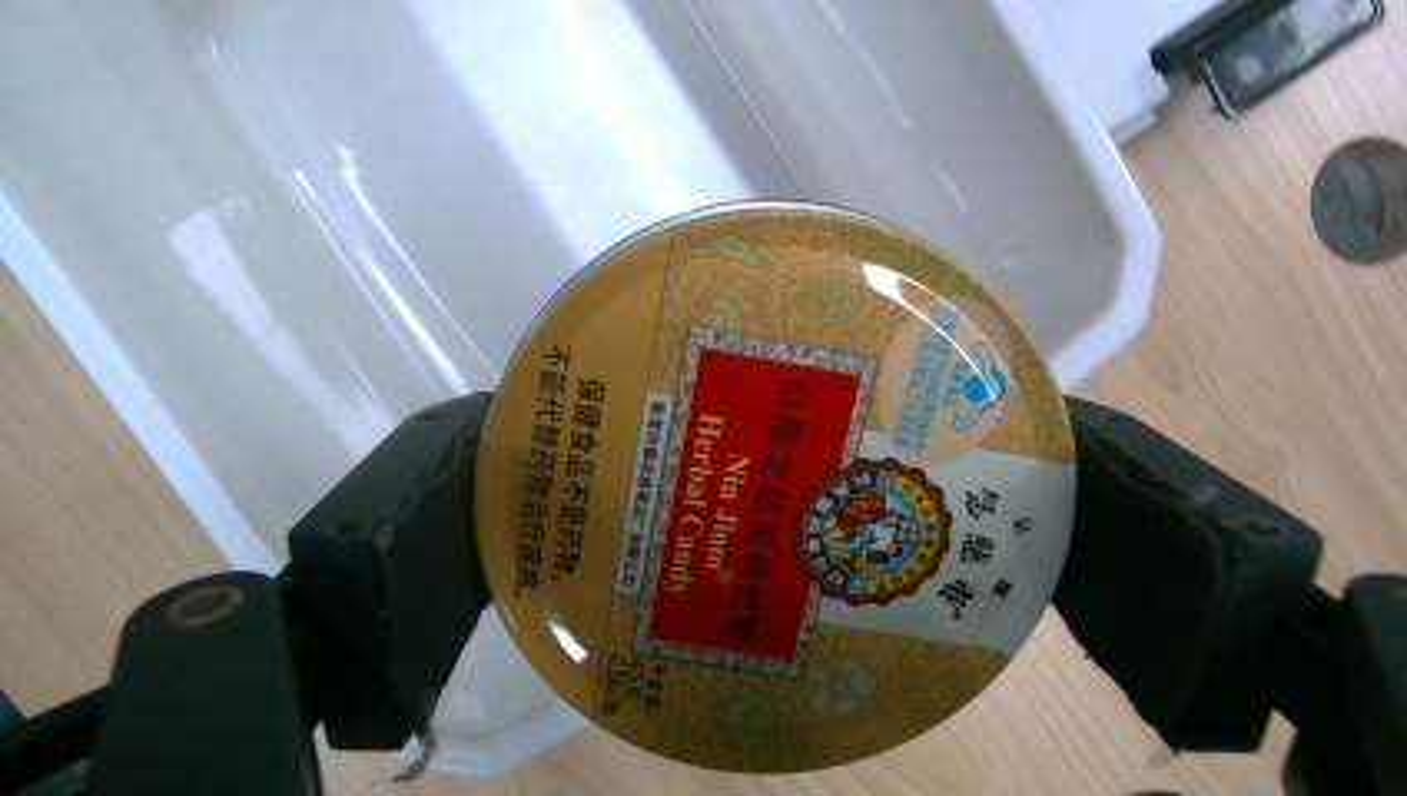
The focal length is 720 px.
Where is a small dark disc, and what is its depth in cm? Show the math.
Pixel: (1358, 200)
Opposite edges: (1358, 140), (1358, 263)
Span in the image = 263 - 140 = 123 px
Actual span: about 4.6 cm
Depth = focal length * actual span / span in the image = 720 * 4.6 / 123 = 26.9 cm
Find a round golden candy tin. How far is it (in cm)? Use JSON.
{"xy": [774, 485], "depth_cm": 7.9}
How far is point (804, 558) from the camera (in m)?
0.081
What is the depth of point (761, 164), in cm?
25.5
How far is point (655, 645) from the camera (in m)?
0.083
